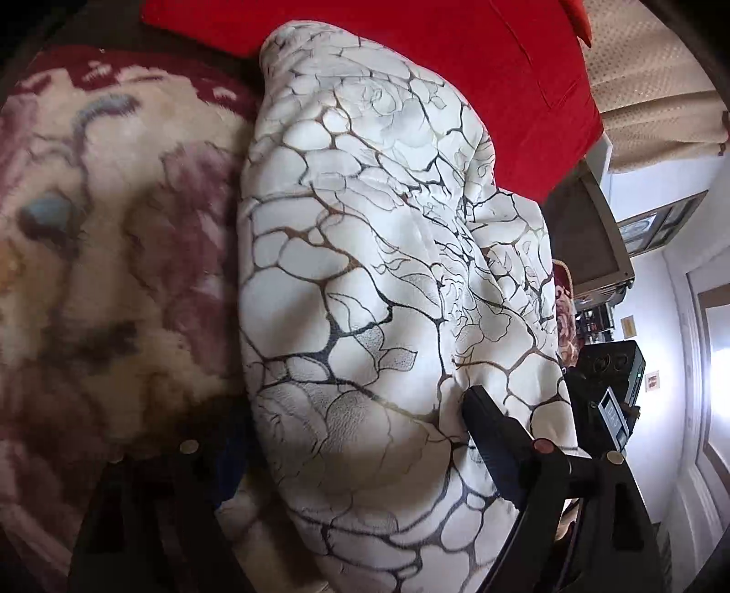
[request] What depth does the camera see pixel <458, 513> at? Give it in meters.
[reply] 0.079 meters
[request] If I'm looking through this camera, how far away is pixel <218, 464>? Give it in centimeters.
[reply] 6.5 centimeters
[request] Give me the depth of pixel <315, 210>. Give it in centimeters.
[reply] 10.3 centimeters
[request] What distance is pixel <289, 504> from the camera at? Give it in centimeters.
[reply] 8.1 centimeters
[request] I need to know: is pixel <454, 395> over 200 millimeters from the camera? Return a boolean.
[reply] false
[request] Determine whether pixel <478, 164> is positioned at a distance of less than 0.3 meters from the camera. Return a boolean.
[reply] true
